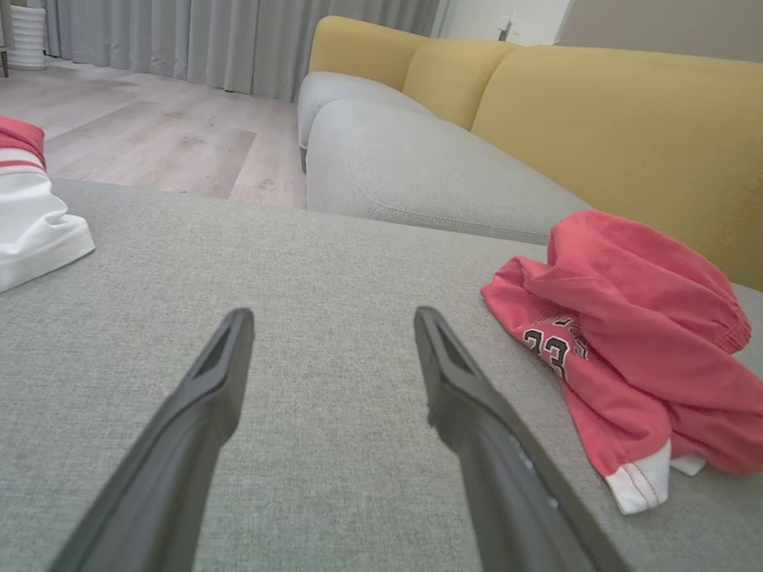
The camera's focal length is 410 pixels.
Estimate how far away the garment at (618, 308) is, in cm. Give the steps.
Real span ≈ 16.2 cm
Edges: (561, 221), (724, 470)
Span in pixels = sqrt((724 - 561)^2 + (470 - 221)^2) = 298 px
Depth = focal length * real span / span in pixels = 410 * 16.2 / 298 = 22.3 cm
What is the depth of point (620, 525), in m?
0.182
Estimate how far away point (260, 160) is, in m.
1.845
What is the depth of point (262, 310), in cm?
25.6
